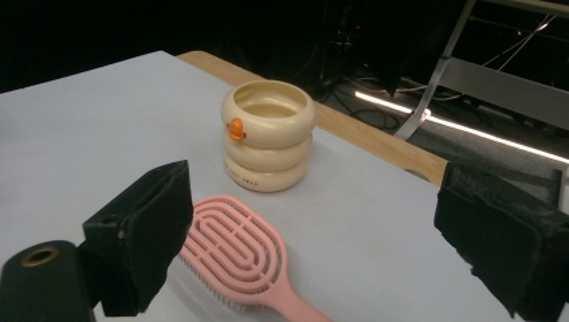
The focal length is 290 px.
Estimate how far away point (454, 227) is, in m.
0.085
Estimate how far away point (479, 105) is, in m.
1.845
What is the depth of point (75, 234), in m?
0.276
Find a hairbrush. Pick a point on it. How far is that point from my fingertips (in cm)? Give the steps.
Where the fingertips would meet: at (307, 177), depth: about 11.2 cm
Hairbrush: at (234, 250), depth: about 24.6 cm
Forward = object depth - fingertip depth = 24.6 - 11.2 = 13.4 cm
Right of the fingertips: about -5.1 cm
Down from the fingertips: about 6.9 cm
Total distance = sqrt(forward^2 + right^2 + down^2) = sqrt(13.4^2 + (-5.1)^2 + 6.9^2) = 15.9 cm
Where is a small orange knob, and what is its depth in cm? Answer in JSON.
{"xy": [238, 134], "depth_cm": 28.2}
